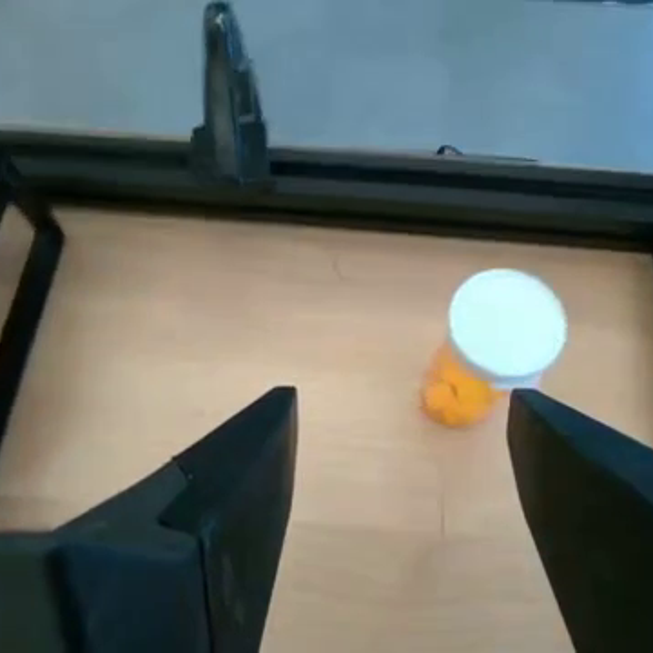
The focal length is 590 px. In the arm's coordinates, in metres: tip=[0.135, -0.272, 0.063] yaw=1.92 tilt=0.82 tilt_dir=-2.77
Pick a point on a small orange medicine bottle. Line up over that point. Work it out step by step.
Small orange medicine bottle: pixel (490, 349)
Spot straight below the gripper: (388, 496)
Gap right in the picture ≈ 0.020 m
Gap up in the picture ≈ 0.020 m
Picture right, in the arm's axes = (cos(yaw), sin(yaw)) = (cos(1.92), sin(1.92)) = (-0.342, 0.940)
Picture up, in the arm's axes = (-sin(yaw), cos(yaw)) = (-0.940, -0.342)
Move = gap right × picture right + gap up × picture up = 0.020 × (-0.342, 0.940) + 0.020 × (-0.940, -0.342) = (-0.026, 0.012) m
Target = tip + move = (0.135, -0.272) + (-0.026, 0.012) = (0.109, -0.260) m
Distance to move = √((-0.026)² + 0.012²) = 0.029 m
Lined up before the move (within 0.02 m)? 0.029 ≥ 0.02, so no
